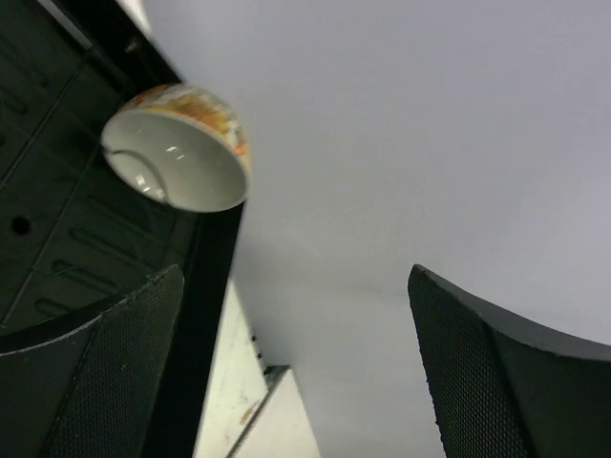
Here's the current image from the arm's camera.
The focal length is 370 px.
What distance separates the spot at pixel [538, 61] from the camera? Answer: Approx. 354 millimetres
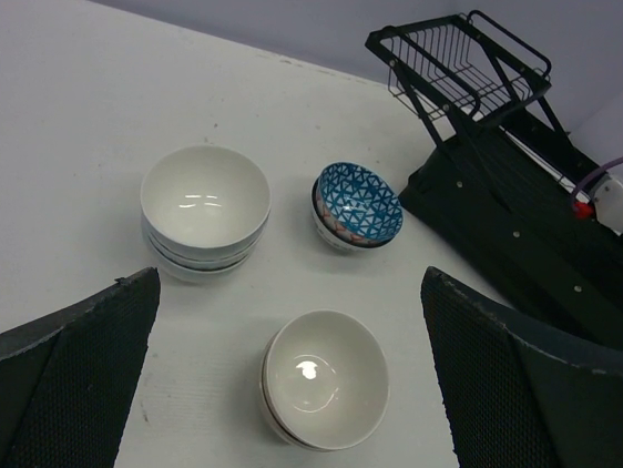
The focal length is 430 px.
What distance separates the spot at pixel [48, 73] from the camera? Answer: Approx. 538 millimetres
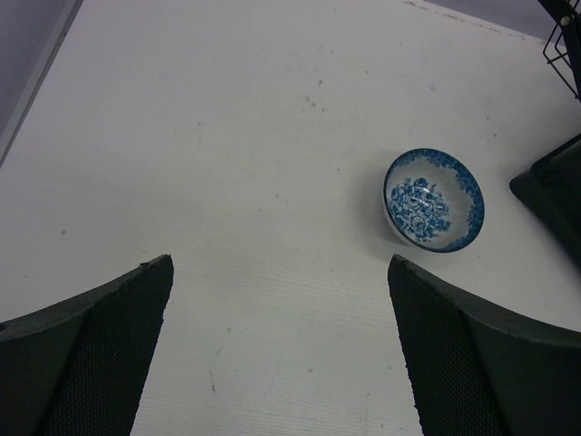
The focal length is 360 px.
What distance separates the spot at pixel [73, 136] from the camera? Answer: Approx. 383 millimetres
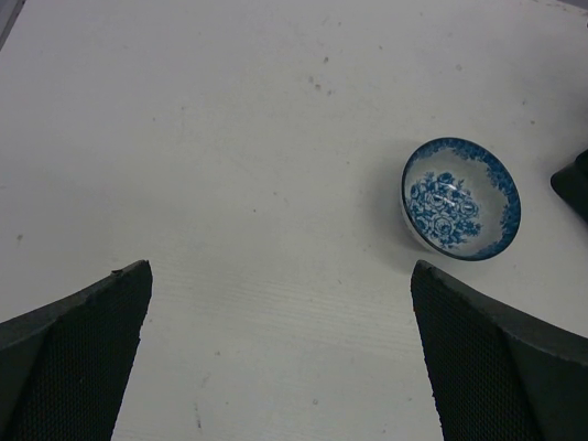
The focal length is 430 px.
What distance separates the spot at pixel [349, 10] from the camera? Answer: Approx. 493 millimetres
